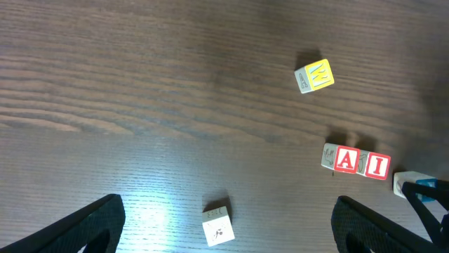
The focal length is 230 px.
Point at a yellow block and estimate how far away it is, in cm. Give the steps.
Location: (318, 72)
Edge pixels: (315, 62), (323, 87)
Apparent size = √((323 − 315)² + (87 − 62)²) = 26 px
True size ≈ 3.0 cm
Distance from the camera = focal length × true size / apparent size = 230 × 3.0 / 26 = 26.5 cm
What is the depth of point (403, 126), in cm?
30.6
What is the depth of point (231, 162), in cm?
28.3
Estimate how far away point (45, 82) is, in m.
0.257
